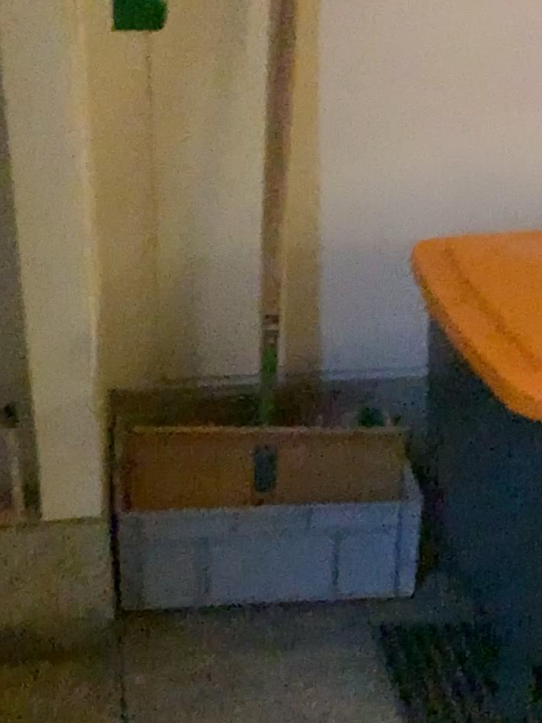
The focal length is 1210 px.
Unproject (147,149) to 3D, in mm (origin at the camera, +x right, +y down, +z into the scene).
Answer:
(-242, -414, 2365)

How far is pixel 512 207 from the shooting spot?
2478mm

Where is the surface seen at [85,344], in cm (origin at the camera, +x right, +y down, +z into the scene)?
(-34, -3, 223)

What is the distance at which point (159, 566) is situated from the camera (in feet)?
7.58

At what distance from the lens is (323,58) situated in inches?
90.4

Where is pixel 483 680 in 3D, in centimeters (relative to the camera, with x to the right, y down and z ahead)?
(38, 57, 219)

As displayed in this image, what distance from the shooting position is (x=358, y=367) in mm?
2584

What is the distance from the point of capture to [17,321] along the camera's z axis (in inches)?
78.8

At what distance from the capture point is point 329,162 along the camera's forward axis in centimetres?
239

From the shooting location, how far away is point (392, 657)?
2248 millimetres

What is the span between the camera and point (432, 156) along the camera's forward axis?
242cm

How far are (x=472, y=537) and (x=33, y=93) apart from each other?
1006mm

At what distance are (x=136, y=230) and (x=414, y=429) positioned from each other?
2.25 feet

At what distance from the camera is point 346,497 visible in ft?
7.61
